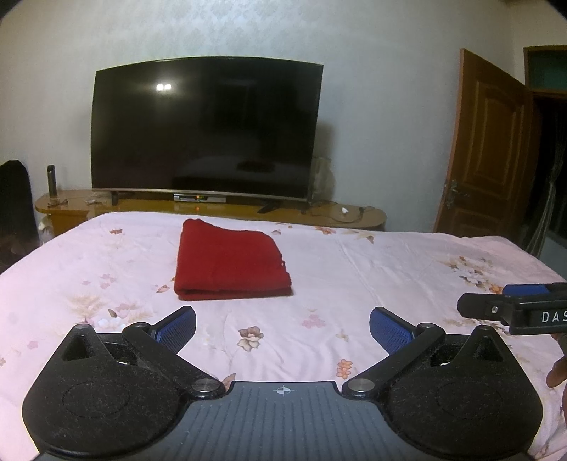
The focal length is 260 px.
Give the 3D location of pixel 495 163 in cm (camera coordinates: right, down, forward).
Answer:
(147.4, -54.1, 133.0)

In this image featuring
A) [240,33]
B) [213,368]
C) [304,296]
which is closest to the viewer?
[213,368]

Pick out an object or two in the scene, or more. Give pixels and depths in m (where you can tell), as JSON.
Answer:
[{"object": "large dark TV", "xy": [206, 129], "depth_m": 1.124}, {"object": "brown door", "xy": [486, 149], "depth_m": 1.303}, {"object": "red garment", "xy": [229, 261]}, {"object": "low wooden console", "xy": [248, 209], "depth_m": 1.275}, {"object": "pink floral bed sheet", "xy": [390, 270], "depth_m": 0.713}]

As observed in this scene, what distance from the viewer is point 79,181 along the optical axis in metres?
1.379

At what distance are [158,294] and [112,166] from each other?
1.066 m

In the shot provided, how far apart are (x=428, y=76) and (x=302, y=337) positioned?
1697mm

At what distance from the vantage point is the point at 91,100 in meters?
1.161

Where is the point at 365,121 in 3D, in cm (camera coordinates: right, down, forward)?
(49.1, -71.0, 138.8)

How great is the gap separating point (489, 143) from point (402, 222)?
87.7cm

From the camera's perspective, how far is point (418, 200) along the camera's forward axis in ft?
5.328

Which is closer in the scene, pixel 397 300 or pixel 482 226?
pixel 397 300

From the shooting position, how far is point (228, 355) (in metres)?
0.368

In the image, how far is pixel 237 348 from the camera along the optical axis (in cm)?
38.5

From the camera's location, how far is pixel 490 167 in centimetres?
134.5

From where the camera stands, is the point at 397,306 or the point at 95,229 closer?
the point at 397,306

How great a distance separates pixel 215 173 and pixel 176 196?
0.246 m

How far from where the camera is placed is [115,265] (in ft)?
1.730

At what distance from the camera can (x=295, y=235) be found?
810mm
